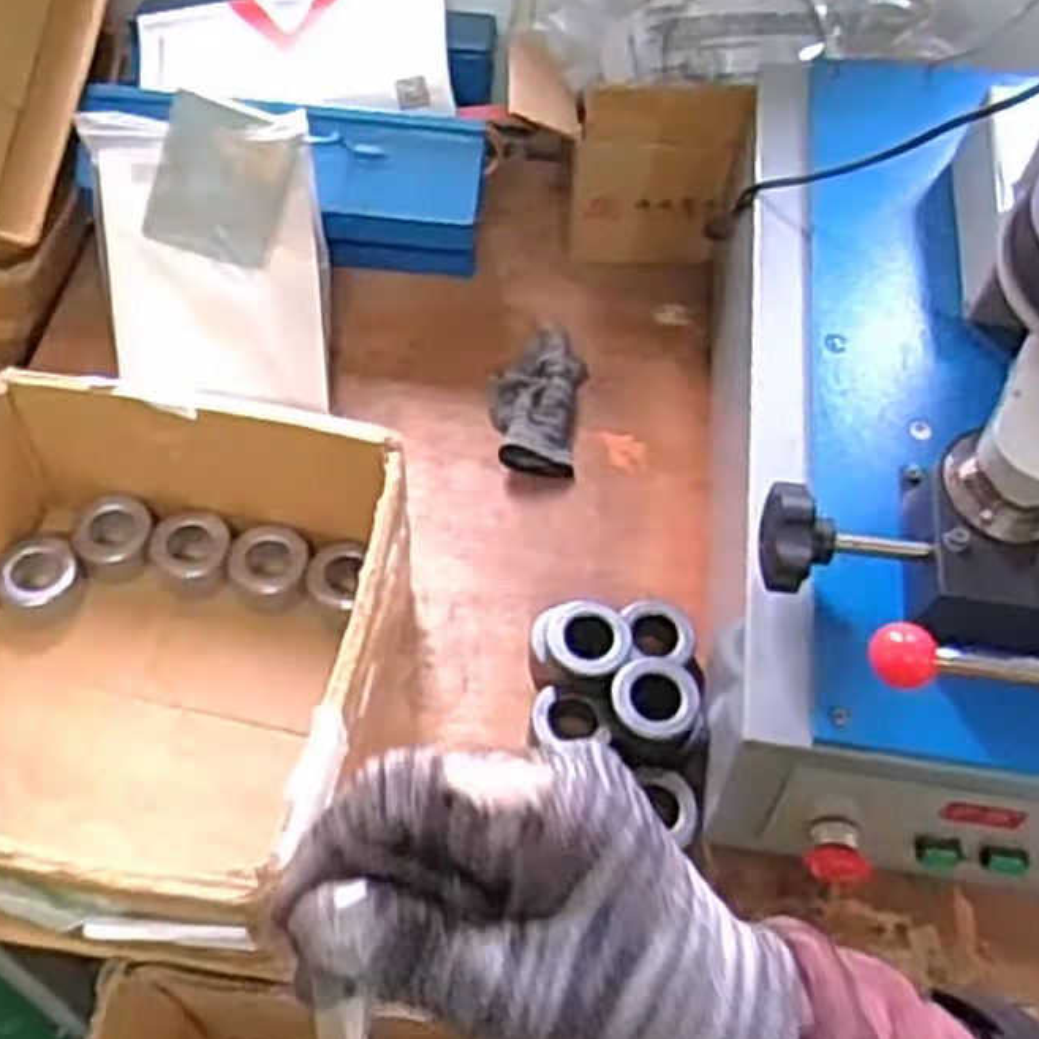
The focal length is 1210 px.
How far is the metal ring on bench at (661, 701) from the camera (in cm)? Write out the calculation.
Endpoints: (608, 701), (703, 701)
True size: about 6.7 cm
Size in pixels = 703 - 608 = 95 px
Distance = focal length * true size / size in pixels = 1210 * 6.7 / 95 = 85.3 cm
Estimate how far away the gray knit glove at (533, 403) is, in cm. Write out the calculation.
Endpoints: (548, 326), (525, 475)
True size: about 13.4 cm
Size in pixels = sqrt((548 - 525)^2 + (475 - 326)^2) = 151 px
Distance = focal length * true size / size in pixels = 1210 * 13.4 / 151 = 107.4 cm
